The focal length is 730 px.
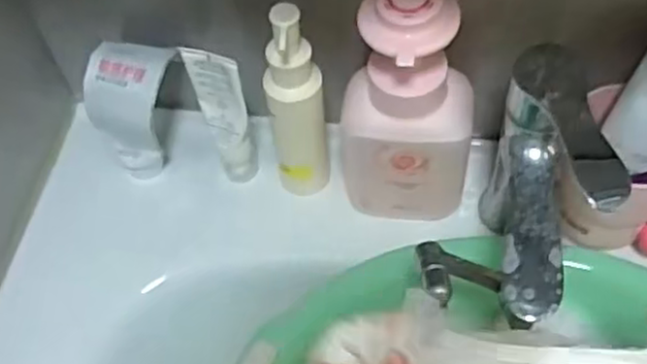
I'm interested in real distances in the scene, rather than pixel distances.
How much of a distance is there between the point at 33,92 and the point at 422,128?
325 millimetres

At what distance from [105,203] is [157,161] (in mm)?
56

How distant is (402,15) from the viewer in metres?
0.429

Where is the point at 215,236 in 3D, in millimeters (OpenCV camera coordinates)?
(-87, 45, 594)

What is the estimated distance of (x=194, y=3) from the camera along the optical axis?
61.9cm

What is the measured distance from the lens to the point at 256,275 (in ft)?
1.915

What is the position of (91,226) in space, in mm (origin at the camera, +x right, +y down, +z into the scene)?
(-187, 37, 591)

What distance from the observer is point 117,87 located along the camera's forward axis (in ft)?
1.831

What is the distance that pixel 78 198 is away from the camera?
60.3cm

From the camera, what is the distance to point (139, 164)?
24.40 inches

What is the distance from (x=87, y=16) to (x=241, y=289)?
25.8 centimetres

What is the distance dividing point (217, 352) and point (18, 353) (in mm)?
146

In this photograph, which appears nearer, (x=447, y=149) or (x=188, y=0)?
(x=447, y=149)

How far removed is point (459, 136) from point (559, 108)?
8.7cm

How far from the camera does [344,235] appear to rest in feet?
1.935

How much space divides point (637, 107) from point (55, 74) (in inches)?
18.34

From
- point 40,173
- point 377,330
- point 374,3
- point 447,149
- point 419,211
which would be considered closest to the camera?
point 377,330

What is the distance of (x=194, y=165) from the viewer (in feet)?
2.056

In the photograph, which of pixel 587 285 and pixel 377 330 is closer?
pixel 377 330

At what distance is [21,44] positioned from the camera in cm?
58.4

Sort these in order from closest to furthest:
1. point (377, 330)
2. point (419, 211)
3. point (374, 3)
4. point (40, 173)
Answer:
point (377, 330) → point (374, 3) → point (419, 211) → point (40, 173)

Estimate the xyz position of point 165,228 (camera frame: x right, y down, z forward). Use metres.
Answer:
(-0.128, 0.038, 0.594)

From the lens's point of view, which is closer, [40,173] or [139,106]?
[139,106]
